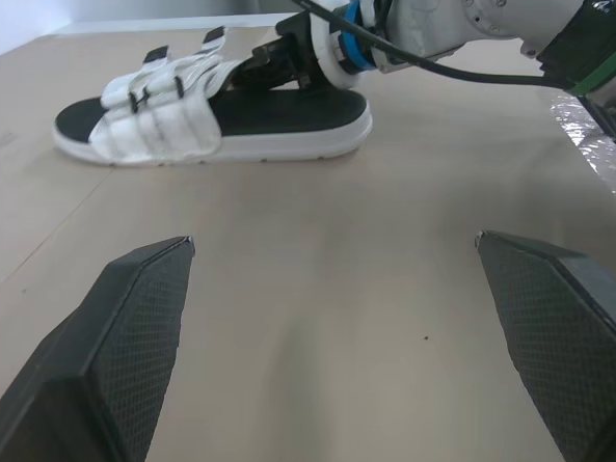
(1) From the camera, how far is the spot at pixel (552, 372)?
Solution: That's 0.072m.
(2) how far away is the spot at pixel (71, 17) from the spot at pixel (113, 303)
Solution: That's roughly 0.878m.
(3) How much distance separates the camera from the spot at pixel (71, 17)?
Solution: It's about 0.733m away.
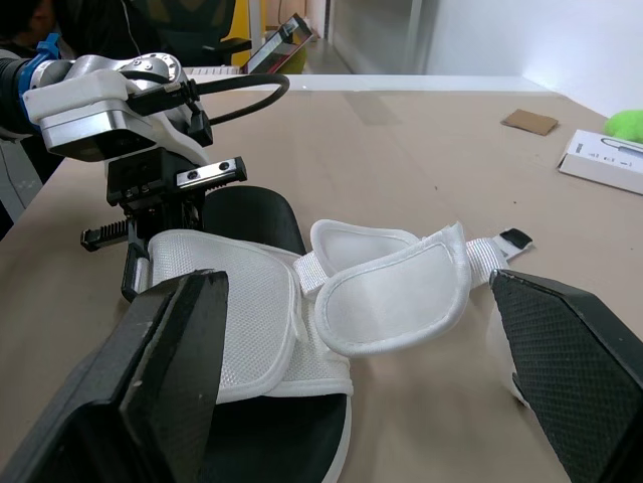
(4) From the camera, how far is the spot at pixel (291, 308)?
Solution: That's 0.196m.
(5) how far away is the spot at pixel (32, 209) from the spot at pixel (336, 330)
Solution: That's roughly 0.307m.
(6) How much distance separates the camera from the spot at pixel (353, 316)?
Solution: It's about 0.174m away.
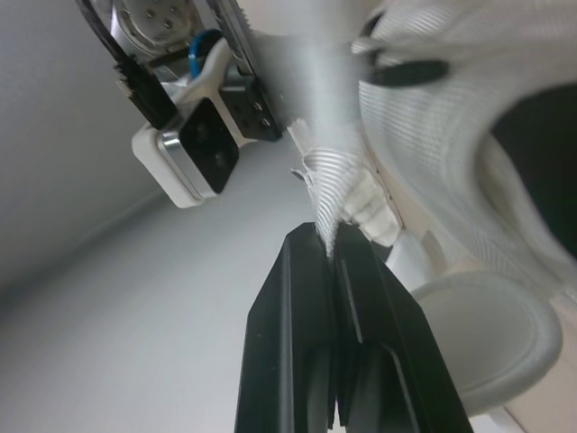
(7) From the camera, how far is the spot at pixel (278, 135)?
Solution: That's 0.220m.
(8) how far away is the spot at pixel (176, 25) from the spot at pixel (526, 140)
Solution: That's roughly 0.236m.
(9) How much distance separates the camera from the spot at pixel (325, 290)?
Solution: It's about 0.067m away.
